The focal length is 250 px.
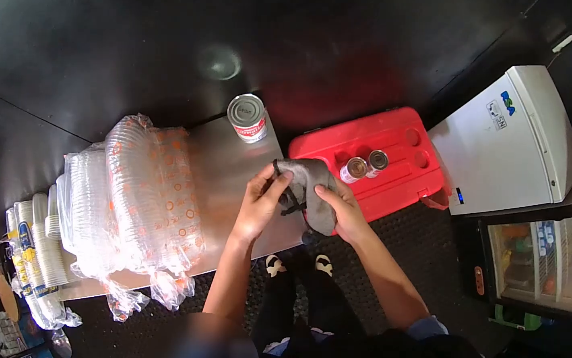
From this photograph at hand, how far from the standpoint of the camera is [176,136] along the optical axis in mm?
501

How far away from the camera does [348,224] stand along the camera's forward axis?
1.149 feet

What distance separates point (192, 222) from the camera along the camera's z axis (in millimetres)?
479

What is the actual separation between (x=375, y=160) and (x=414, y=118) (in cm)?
36.6

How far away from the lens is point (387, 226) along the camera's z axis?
4.268 feet

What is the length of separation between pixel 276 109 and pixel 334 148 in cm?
30.8

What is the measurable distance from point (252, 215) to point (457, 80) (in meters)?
1.030

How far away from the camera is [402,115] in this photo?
970mm

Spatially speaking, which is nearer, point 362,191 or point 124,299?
point 124,299

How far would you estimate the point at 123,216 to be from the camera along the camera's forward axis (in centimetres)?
36.0

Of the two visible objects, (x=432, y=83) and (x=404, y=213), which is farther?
(x=404, y=213)

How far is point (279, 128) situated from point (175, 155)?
0.426m

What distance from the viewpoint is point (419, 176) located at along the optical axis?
0.931 metres

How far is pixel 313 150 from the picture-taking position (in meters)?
0.912

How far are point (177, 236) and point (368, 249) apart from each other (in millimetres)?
350

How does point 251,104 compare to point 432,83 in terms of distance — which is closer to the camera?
point 251,104

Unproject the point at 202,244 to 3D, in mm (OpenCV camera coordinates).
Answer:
(-175, 139, 488)

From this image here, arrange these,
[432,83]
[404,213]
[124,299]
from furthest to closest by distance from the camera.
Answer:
1. [404,213]
2. [432,83]
3. [124,299]

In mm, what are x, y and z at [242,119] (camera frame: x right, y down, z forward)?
(-86, -120, 478)

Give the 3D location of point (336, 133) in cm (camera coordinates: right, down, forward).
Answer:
(19.8, -17.8, 94.0)

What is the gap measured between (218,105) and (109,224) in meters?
0.362

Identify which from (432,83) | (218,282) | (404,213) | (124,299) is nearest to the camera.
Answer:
(218,282)

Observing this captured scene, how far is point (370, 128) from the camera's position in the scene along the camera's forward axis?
3.128 feet
